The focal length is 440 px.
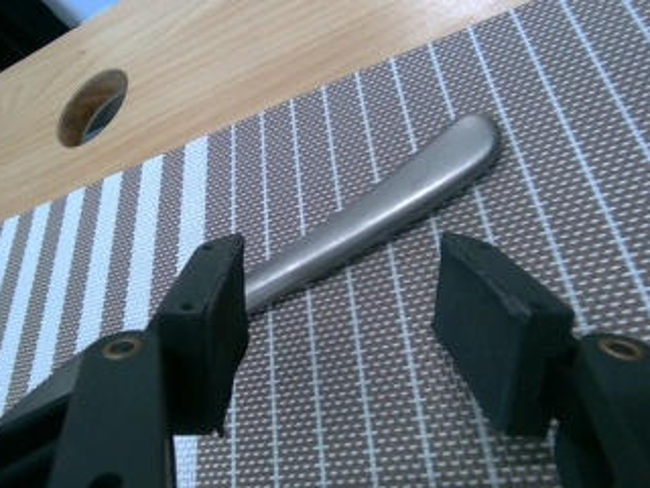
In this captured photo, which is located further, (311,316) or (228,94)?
(228,94)

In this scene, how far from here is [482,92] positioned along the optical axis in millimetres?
129

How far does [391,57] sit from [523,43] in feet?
0.131

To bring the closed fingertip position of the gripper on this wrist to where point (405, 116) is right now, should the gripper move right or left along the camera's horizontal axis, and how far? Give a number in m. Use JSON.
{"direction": "right", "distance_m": 0.021}

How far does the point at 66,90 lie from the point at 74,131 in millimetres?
28

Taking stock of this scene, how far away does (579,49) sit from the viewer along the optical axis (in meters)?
0.122

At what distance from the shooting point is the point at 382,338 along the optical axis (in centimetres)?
11.2

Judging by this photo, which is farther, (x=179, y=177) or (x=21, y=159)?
(x=21, y=159)

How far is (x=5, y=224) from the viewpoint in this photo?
0.208 metres

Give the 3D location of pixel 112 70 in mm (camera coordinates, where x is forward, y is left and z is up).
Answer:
(226, 112, 92)

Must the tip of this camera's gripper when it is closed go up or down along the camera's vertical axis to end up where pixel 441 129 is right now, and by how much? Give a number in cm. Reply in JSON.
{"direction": "up", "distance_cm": 4.2}

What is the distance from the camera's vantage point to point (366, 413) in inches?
4.18

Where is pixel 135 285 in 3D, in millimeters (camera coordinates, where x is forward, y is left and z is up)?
(154, 68, -15)

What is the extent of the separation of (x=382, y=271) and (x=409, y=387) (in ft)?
0.100

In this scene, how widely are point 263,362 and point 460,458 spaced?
55 mm

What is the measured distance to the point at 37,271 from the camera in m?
0.182

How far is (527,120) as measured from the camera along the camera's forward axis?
4.74 inches

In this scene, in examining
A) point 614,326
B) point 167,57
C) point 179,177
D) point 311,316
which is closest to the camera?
point 614,326

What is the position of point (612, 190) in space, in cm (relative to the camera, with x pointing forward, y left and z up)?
(10.5, -6.6, 1.2)

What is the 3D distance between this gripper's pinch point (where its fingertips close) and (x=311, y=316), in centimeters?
1.7

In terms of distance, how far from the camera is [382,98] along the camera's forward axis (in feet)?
0.470

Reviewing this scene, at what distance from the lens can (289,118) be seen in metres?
0.157

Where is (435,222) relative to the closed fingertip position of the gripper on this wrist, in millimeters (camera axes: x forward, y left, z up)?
(7, -26, 14)

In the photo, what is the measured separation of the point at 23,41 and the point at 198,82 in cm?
190.8

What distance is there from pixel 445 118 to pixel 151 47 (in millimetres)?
164

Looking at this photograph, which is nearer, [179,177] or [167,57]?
[179,177]

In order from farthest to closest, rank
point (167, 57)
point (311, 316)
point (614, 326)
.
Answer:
point (167, 57)
point (311, 316)
point (614, 326)
